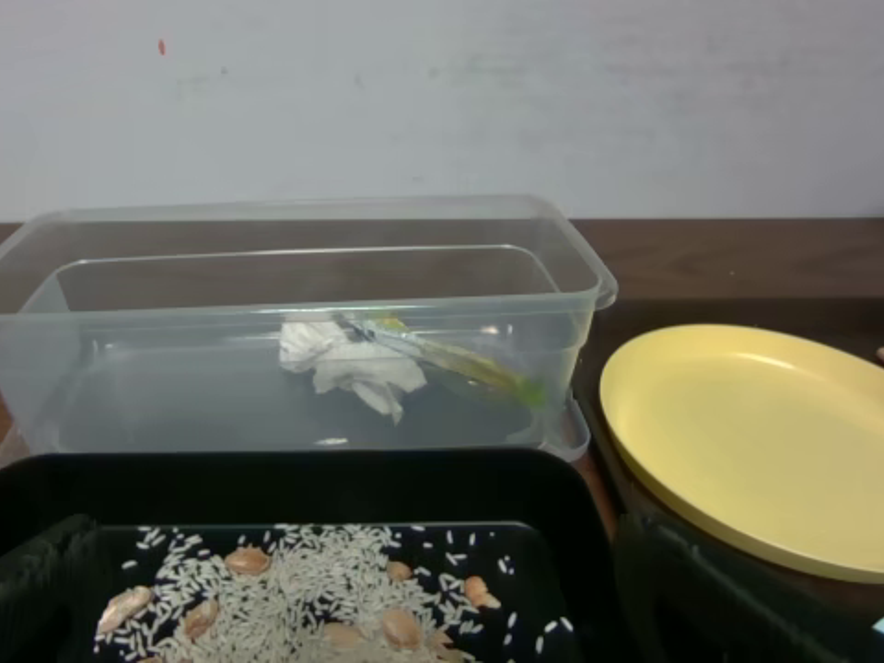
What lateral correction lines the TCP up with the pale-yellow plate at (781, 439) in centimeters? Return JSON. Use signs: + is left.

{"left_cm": -23.4}

